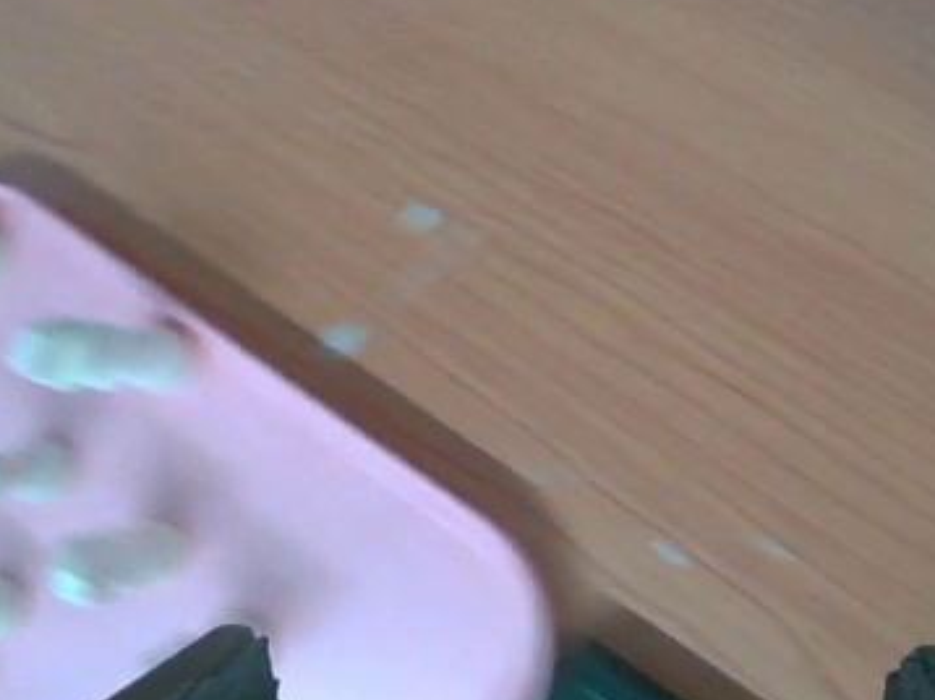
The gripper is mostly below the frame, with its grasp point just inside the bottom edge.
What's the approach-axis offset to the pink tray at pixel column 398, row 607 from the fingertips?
0.130 m
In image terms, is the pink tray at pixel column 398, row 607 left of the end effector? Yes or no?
yes
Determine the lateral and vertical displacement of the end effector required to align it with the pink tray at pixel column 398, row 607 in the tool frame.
left 0.048 m, then down 0.102 m
